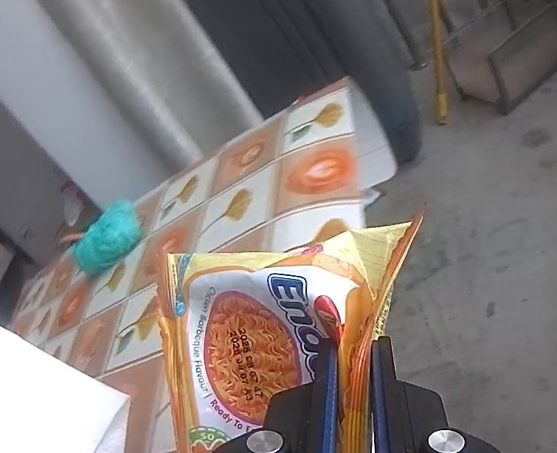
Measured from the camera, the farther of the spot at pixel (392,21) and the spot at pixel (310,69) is the spot at pixel (392,21).
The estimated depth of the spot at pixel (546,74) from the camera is 40 inches.
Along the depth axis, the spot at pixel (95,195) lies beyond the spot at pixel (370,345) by 43 inches.
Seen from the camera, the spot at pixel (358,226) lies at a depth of 14 inches.
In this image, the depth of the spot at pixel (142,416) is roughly 13 inches.
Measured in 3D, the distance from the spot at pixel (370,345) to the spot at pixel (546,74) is 48 inches.
